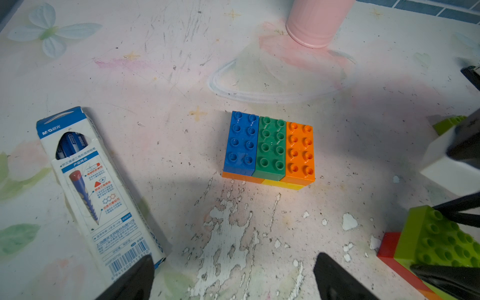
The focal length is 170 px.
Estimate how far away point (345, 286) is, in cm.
6.8
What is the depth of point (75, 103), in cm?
22.0
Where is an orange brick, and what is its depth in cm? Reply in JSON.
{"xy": [227, 175], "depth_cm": 19.7}
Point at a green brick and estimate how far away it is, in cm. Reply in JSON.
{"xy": [272, 128], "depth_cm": 19.2}
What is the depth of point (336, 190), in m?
0.21
